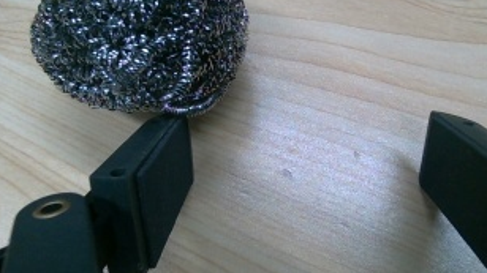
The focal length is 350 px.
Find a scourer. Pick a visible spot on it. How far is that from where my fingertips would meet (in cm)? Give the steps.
Where the fingertips would meet: at (306, 141), depth ≈ 11.2 cm
Scourer: at (138, 29), depth ≈ 7.8 cm
Forward = object depth - fingertip depth = 7.8 - 11.2 = -3.4 cm
Right of the fingertips ≈ -4.1 cm
Down from the fingertips ≈ -2.7 cm
Straight-line distance = sqrt(forward^2 + right^2 + down^2) = sqrt((-3.4)^2 + (-4.1)^2 + (-2.7)^2) = 6.0 cm
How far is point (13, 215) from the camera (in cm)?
10.3
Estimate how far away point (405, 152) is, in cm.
11.3
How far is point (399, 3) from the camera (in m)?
0.144
